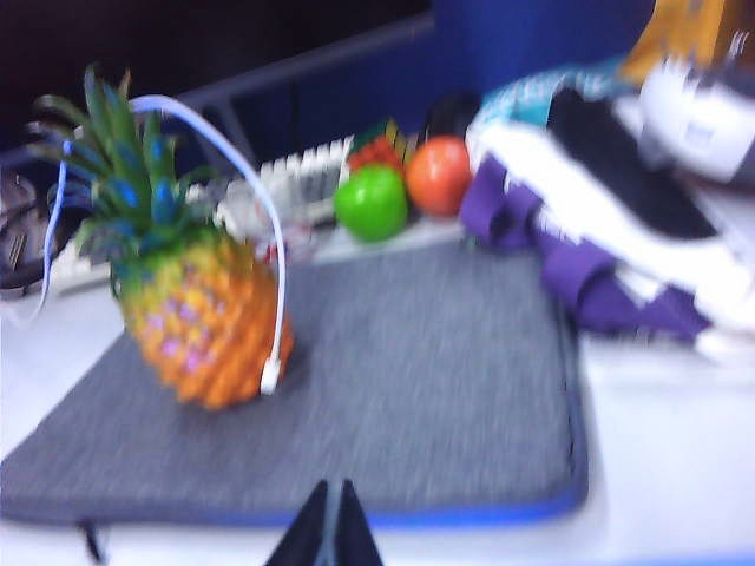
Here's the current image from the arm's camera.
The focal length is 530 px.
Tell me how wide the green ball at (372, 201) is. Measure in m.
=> About 0.078 metres.
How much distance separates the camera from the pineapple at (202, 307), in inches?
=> About 13.5 inches.
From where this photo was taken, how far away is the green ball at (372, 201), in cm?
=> About 54.6 centimetres.
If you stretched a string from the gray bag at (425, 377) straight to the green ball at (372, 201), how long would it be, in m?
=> About 0.254 metres.
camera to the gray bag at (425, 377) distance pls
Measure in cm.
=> About 34.0 centimetres.
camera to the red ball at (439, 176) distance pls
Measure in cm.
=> About 53.8 centimetres.
